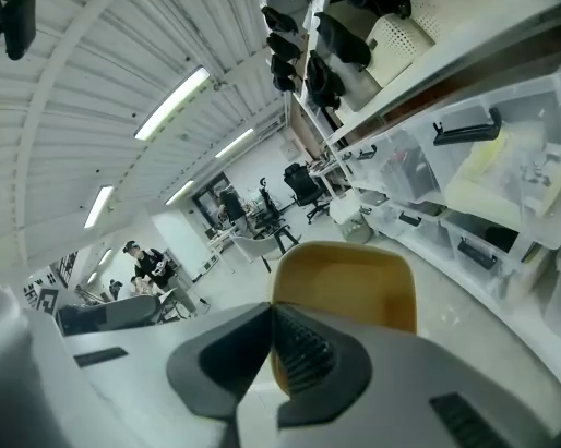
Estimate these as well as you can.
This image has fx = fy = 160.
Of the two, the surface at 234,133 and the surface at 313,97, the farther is the surface at 234,133.
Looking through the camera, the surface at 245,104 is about 3.10 m away.
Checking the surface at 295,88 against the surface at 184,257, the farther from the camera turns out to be the surface at 184,257.
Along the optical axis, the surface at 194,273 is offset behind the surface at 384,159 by 3.79 m.
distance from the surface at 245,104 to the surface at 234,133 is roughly 0.97 m
